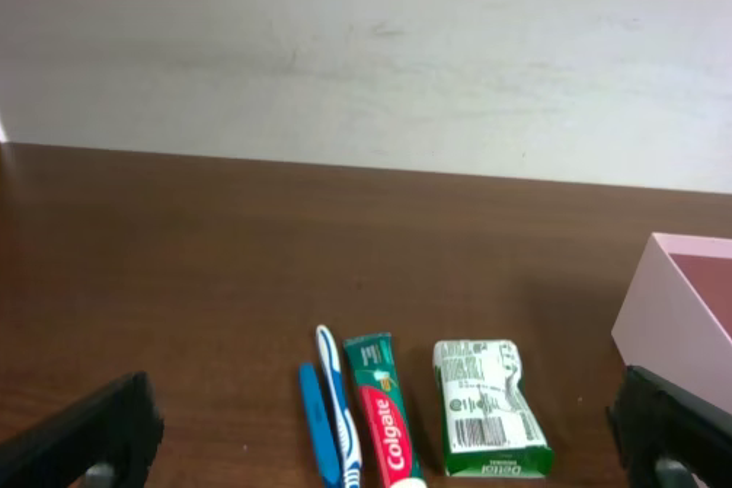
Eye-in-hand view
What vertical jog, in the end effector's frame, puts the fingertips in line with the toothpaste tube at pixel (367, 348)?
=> 0.148 m down
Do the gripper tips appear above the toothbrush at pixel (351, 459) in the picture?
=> Yes
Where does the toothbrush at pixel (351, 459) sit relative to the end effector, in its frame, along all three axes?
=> 0.020 m to the left, 0.150 m down, 0.100 m forward
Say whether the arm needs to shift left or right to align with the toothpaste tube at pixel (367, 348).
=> Left
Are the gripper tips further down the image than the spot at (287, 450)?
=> No
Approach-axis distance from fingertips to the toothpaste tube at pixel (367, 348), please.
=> 0.187 m
